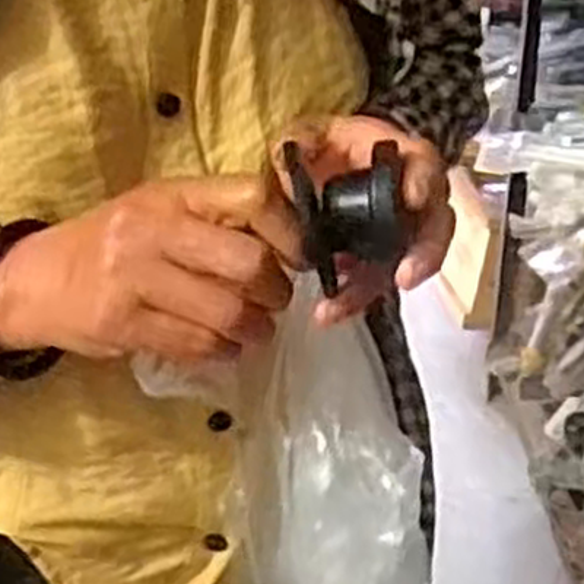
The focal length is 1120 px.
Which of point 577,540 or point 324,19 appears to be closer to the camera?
point 324,19

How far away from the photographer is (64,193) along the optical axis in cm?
55.4

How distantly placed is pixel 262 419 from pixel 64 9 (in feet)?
0.76

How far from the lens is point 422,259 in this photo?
464mm

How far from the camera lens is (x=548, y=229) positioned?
5.345 ft

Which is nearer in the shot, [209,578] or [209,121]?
[209,121]

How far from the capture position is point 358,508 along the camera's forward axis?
558mm

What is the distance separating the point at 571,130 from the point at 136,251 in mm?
1471

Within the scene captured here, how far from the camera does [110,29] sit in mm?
563

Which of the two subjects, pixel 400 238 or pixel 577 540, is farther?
pixel 577 540

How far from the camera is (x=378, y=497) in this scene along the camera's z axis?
0.54m

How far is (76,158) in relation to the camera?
55.3cm

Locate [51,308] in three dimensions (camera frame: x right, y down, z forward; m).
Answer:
(-0.105, 0.007, 0.484)

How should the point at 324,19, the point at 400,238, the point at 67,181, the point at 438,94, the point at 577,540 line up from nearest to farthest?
1. the point at 400,238
2. the point at 67,181
3. the point at 324,19
4. the point at 438,94
5. the point at 577,540

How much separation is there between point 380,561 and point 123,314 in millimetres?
198

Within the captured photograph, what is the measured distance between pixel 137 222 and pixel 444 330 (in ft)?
6.42

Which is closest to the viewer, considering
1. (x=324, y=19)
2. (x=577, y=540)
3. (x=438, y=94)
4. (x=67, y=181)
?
(x=67, y=181)

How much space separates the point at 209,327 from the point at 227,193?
5.6cm

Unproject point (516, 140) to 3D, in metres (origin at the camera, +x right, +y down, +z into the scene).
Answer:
(0.340, -0.229, 1.713)

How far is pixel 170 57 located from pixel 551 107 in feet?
4.73

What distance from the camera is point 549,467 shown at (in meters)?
1.90

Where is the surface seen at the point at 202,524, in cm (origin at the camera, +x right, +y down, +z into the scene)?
(-5.1, 13.3, 63.1)

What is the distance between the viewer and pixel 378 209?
0.45 meters
